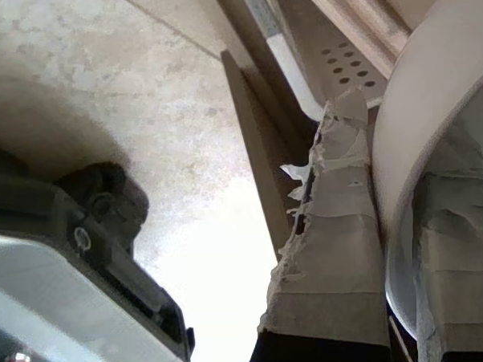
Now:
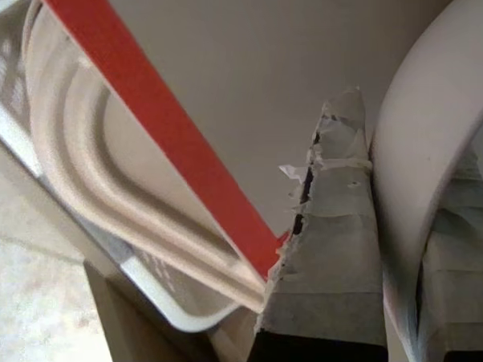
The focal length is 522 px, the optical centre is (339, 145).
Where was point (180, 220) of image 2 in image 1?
out of view
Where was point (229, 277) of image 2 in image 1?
[385, 46]
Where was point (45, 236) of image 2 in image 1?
[189, 23]
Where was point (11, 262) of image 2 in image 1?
[159, 42]
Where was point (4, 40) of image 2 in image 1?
out of view
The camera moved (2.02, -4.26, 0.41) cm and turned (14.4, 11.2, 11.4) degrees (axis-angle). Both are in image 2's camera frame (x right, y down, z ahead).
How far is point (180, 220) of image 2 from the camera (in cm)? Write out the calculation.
Match in image 1: out of view, so can't triangulate
Depth ≈ 21.4 cm
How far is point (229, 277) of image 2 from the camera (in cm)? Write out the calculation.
Match in image 1: (385, 46)
Lens distortion: small
Corrected for the turn = (385, 46) rotated by (-14.4, -11.2, -11.4) degrees = (276, 181)
Shift in y = 181 − 277 = -96 px
Pixels from centre = 181 − 145 = 36 px
Depth = (focal length × move down − pixels from centre × move ahead) / shift = (522 × (-4.26) − 36 × 0.41) / (-96) = (-2223.72 − 14.76) / (-96) = -2238.48 / (-96) = 23.3 cm
